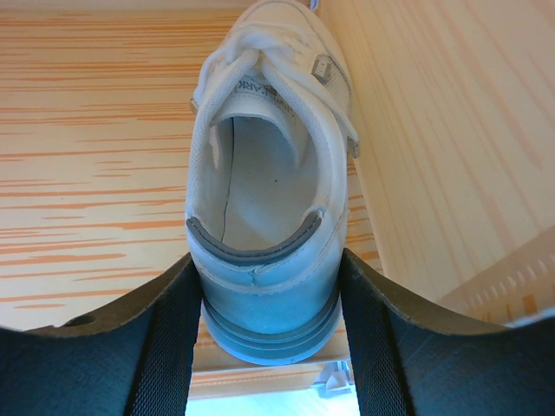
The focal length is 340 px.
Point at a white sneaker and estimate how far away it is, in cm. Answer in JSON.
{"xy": [260, 173], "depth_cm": 16.3}
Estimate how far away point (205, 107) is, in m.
0.127
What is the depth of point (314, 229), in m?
0.111
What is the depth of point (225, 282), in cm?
11.0
